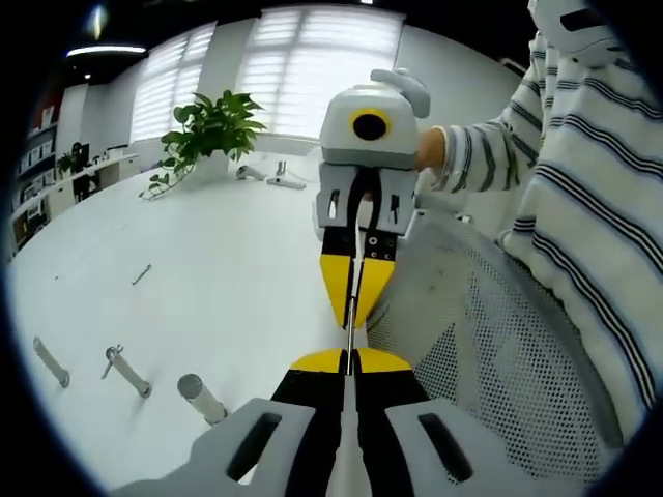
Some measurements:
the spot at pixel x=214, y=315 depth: 22.2 centimetres
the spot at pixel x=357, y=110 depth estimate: 12.2 centimetres
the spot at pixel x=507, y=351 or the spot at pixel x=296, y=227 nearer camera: The spot at pixel x=507, y=351
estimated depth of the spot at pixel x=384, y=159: 15.8 centimetres
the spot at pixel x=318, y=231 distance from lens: 16.6 centimetres
